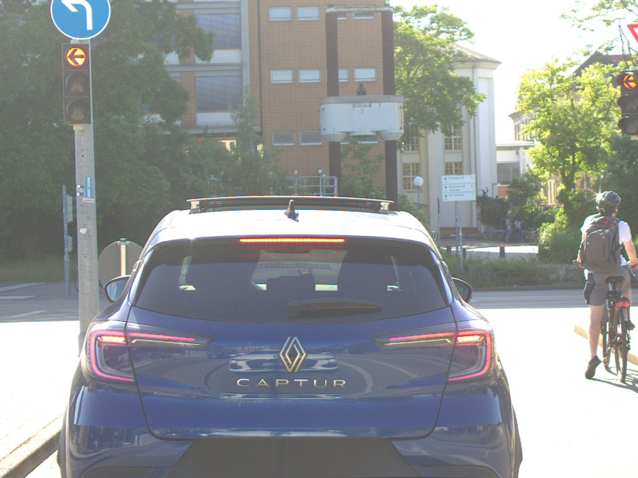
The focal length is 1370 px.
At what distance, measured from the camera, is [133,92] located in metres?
53.6

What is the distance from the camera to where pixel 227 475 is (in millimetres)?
4875

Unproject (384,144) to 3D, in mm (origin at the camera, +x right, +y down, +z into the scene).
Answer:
(3232, -4592, 67017)

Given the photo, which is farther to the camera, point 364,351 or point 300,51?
point 300,51

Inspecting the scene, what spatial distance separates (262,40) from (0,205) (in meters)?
30.5

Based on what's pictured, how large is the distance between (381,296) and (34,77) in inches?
1873

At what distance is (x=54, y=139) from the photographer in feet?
170

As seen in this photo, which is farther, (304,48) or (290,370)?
(304,48)

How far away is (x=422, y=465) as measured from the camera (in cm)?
487

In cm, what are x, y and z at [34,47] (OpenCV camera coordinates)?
(-1041, -698, 5017)

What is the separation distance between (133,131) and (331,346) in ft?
159

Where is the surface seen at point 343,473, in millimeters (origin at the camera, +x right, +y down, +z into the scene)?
(89, 843, 4932)

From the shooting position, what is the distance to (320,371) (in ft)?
15.8

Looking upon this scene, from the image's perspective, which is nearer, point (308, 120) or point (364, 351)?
point (364, 351)

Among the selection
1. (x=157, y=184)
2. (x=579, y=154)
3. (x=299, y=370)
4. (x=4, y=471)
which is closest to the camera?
(x=299, y=370)

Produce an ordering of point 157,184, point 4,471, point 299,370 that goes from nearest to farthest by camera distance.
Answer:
point 299,370 < point 4,471 < point 157,184

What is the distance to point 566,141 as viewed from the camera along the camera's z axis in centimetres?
7594

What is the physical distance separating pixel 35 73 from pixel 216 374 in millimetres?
47547

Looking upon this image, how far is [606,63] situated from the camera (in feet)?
239

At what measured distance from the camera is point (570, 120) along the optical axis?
248 feet

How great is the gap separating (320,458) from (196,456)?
0.45 meters

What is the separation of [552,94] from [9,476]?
238 ft

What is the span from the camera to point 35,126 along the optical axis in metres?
52.8
